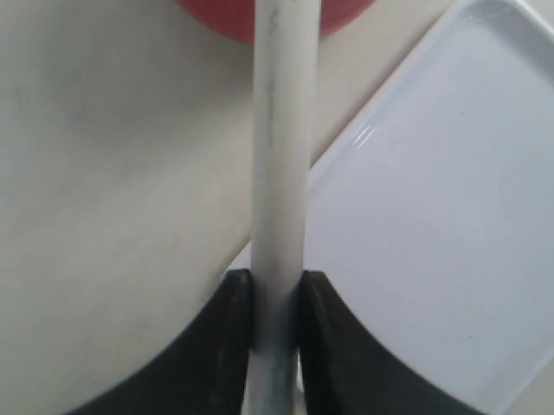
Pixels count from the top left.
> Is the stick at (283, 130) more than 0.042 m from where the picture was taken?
yes
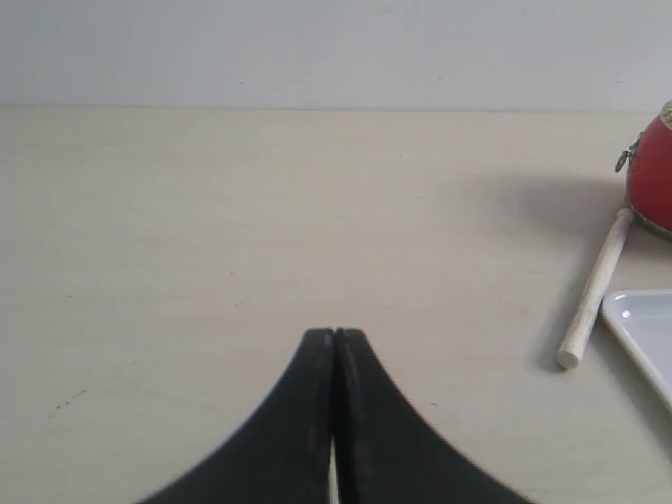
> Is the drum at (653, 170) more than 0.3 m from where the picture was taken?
yes
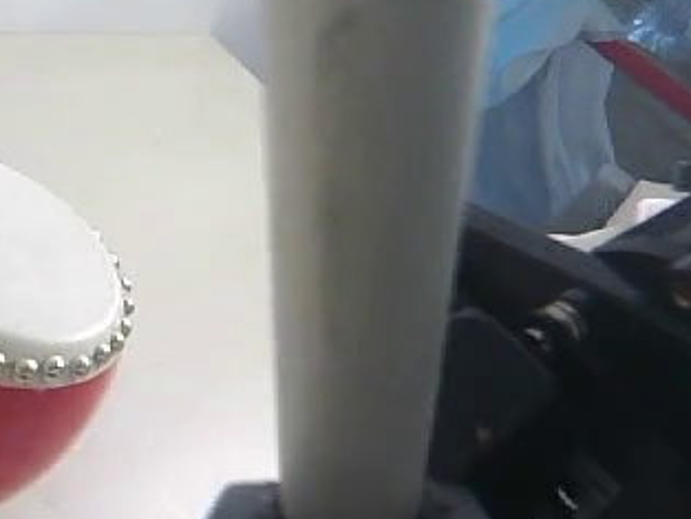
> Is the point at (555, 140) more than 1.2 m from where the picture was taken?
yes
